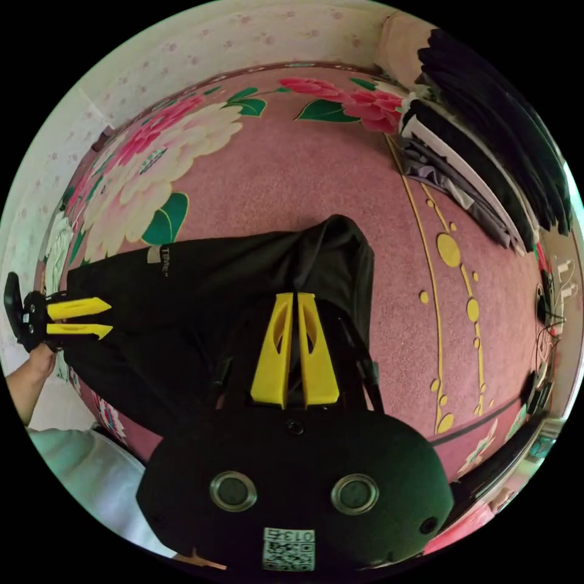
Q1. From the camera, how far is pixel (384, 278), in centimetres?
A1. 21.3 centimetres from the camera.

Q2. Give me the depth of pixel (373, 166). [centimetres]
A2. 25.2 centimetres or so.

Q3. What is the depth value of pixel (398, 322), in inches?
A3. Depth: 7.9 inches.

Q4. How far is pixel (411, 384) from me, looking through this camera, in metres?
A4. The camera is 0.186 metres from pixel (411, 384).

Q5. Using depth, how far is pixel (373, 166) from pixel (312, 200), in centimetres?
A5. Roughly 15.9 centimetres.

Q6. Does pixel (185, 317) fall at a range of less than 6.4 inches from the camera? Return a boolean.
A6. false

